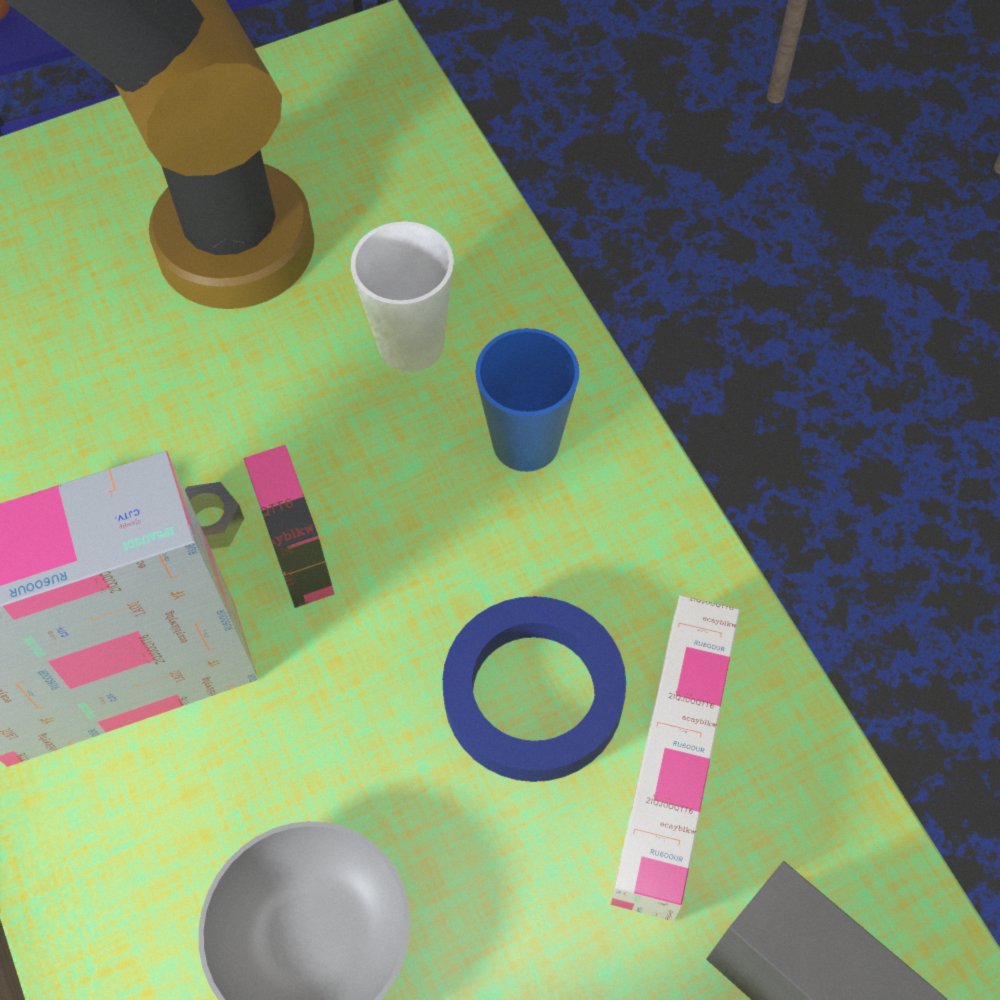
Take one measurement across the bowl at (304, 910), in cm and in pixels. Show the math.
True size ~ 11.6 cm
Edges: (201, 910), (408, 910)
Apparent size = 408 - 201 = 207 px
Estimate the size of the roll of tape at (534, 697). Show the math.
True size ~ 11.5 cm
Edges: (534, 596), (534, 781)
Apparent size = 781 - 596 = 185 px
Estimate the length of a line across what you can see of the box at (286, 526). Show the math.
True size ~ 2.6 cm
Edges: (269, 533), (311, 518)
Apparent size = sqrt((311 - 269)**2 + (533 - 518)**2) = 45 px
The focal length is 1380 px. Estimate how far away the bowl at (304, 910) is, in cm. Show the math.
Distance = focal length * true size / apparent size = 1380 * 11.6 / 207 = 77.3 cm
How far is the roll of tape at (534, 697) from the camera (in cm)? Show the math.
Distance = focal length * true size / apparent size = 1380 * 11.5 / 185 = 85.8 cm
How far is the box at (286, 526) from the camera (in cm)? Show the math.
Distance = focal length * true size / apparent size = 1380 * 2.6 / 45 = 79.7 cm
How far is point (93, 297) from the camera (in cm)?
100.7
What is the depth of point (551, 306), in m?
1.001
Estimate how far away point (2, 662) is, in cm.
72.7
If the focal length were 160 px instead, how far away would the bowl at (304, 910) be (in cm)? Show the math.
Distance = focal length * true size / apparent size = 160 * 11.6 / 207 = 9.0 cm
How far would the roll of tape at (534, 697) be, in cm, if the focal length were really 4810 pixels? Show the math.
Distance = focal length * true size / apparent size = 4810 * 11.5 / 185 = 299.0 cm
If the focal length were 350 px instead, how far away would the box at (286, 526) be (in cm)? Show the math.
Distance = focal length * true size / apparent size = 350 * 2.6 / 45 = 20.2 cm
